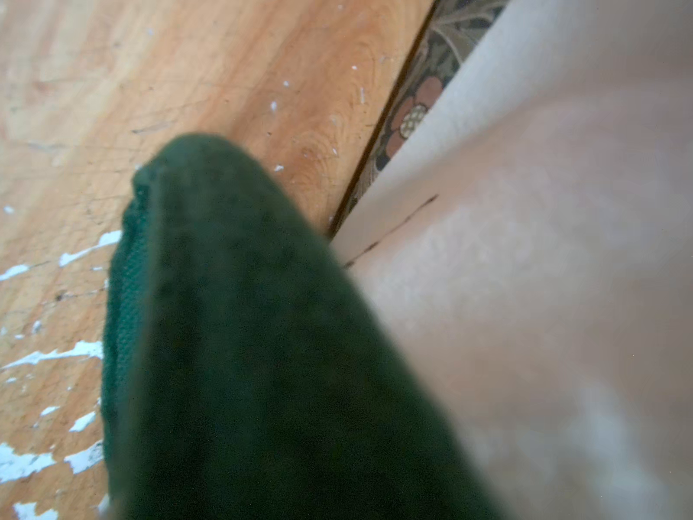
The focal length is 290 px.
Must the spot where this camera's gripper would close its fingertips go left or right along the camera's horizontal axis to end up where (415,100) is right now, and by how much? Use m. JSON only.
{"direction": "right", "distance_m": 0.040}

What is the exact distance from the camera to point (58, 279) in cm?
9.2

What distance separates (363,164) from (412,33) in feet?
0.212

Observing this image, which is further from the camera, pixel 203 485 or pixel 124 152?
pixel 124 152

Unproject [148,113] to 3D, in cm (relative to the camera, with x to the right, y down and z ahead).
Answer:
(-6.6, -4.6, 9.1)

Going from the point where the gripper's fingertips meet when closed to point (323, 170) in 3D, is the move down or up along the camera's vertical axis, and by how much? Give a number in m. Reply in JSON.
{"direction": "up", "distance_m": 0.090}

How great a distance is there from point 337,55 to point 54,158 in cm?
11.0

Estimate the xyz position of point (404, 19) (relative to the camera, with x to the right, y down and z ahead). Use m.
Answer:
(0.028, -0.109, 0.142)

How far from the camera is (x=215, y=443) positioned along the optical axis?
0.217ft

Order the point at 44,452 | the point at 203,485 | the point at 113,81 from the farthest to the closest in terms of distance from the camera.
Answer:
the point at 44,452
the point at 113,81
the point at 203,485

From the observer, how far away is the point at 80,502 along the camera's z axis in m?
0.125

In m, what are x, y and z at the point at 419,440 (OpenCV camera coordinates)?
(0.020, 0.047, 0.083)

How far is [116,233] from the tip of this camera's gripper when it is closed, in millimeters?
95

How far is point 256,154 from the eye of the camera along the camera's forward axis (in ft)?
0.390

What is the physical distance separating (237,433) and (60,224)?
0.085 meters

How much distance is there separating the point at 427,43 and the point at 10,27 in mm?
158

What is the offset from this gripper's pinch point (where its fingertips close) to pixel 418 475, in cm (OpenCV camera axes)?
(2.4, 0.2, -2.1)

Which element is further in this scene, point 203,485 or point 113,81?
point 113,81

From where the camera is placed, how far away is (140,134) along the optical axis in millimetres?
92

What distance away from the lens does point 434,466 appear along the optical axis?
0.240ft

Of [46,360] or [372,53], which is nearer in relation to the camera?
[46,360]

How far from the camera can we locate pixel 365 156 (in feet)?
0.516

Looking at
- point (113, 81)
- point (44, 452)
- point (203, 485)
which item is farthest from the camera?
point (44, 452)

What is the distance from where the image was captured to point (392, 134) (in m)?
0.153

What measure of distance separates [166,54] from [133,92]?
16mm

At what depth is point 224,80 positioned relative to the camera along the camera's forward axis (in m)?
0.102

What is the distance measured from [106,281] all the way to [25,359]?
35mm
